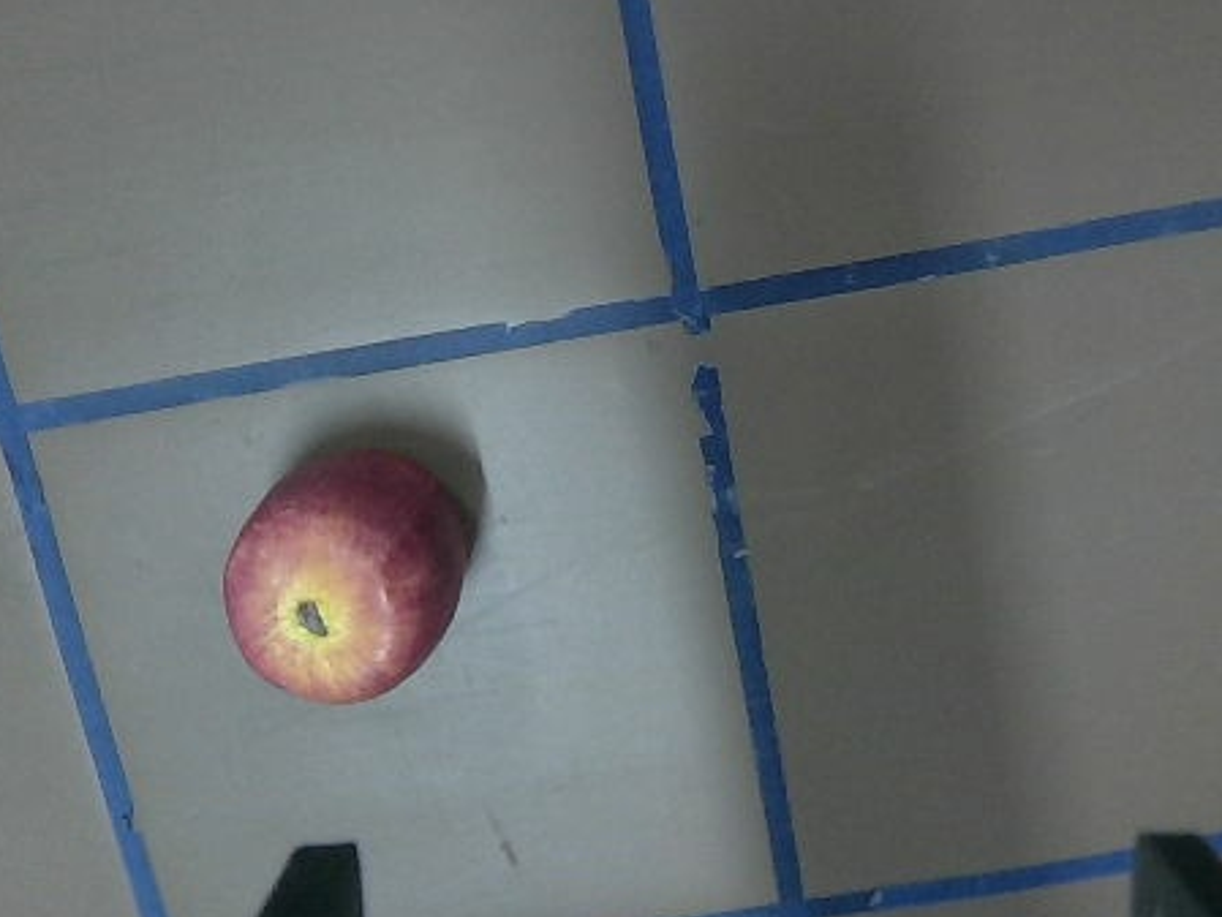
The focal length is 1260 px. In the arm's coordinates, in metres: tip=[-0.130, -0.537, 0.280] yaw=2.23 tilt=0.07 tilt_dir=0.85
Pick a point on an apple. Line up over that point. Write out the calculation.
Apple: at (352, 553)
Spot straight below the gripper: (671, 425)
Offset right in the picture: about -0.099 m
Offset up in the picture: about -0.025 m
Picture right, in the arm's axes = (cos(yaw), sin(yaw)) = (cos(2.23), sin(2.23)) = (-0.612, 0.790)
Picture up, in the arm's axes = (-sin(yaw), cos(yaw)) = (-0.790, -0.612)
Move = offset right * picture right + offset up * picture up = -0.099 * (-0.612, 0.790) + (-0.025) * (-0.790, -0.612) = (0.080, -0.063) m
Target = tip + move = (-0.130, -0.537) + (0.080, -0.063) = (-0.050, -0.600) m
Distance to move = sqrt(0.080^2 + (-0.063)^2) = 0.102 m
Lined up already (within 0.02 m)? 0.102 >= 0.02, so no
